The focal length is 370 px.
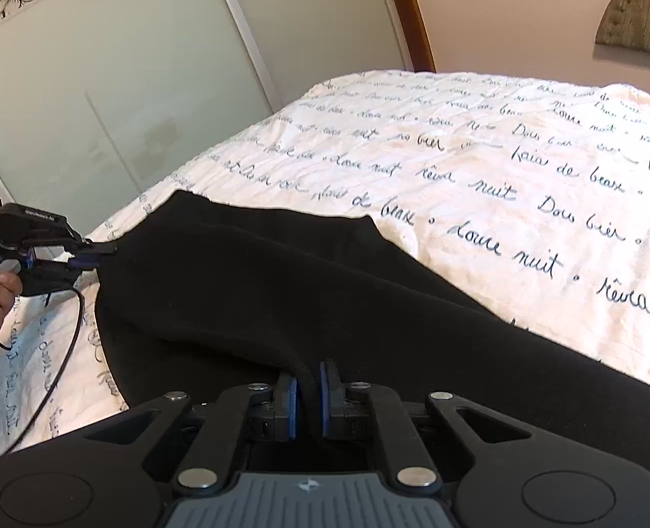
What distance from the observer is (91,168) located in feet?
2.417

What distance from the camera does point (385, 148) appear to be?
0.406 m

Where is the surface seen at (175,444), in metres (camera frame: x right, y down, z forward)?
(-0.032, 0.039, 0.068)

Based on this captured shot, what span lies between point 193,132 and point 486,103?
0.735m

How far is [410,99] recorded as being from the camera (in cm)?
51.8

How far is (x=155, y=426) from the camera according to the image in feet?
0.221

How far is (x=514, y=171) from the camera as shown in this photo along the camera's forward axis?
0.990ft

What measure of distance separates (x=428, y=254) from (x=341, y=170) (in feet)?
0.578

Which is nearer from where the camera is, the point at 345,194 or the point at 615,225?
the point at 615,225

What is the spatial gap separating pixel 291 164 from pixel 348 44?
0.986 metres

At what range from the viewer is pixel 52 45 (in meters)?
0.561

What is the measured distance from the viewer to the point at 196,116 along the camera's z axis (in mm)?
885

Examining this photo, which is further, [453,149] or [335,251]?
[453,149]

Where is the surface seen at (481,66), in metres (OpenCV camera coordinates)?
(0.633, -0.797, 1.248)

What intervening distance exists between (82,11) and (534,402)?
1024 mm

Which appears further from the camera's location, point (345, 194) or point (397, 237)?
point (345, 194)

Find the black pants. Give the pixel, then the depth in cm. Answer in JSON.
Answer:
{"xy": [288, 291], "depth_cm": 23.1}

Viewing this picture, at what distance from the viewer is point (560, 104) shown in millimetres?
391
